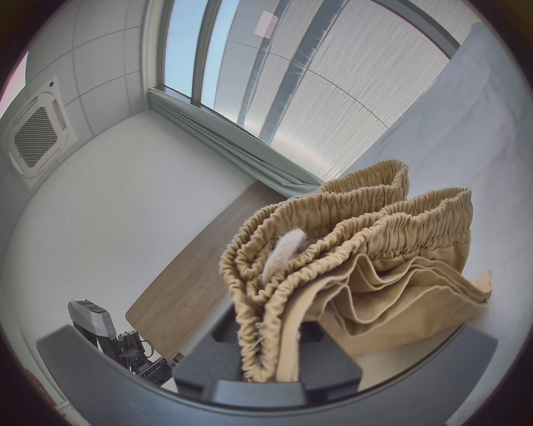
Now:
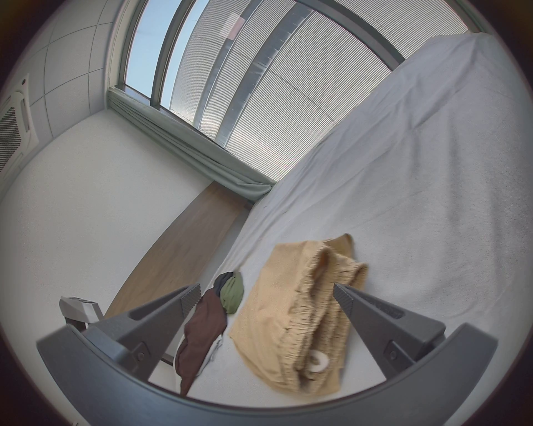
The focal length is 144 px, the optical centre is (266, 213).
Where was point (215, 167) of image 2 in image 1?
[258, 165]
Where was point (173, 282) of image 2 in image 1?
[204, 287]
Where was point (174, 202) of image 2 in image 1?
[214, 201]
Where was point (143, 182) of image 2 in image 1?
[182, 180]
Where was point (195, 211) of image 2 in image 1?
[235, 212]
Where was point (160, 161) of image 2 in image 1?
[200, 159]
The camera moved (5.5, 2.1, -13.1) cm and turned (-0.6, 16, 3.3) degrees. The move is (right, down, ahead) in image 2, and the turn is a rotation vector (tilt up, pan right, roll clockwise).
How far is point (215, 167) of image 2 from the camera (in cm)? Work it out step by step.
In image 1: (258, 165)
Lens distortion: small
With the camera's turn undone = (258, 165) rotated by (0.6, -16, -3.3) degrees = (213, 162)
Shift in y = 162 - 167 = -5 px, too small to triangulate
Depth ≈ 120.2 cm
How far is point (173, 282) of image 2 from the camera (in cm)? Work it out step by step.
In image 1: (204, 287)
Lens distortion: too large to triangulate
Depth ≈ 77.8 cm
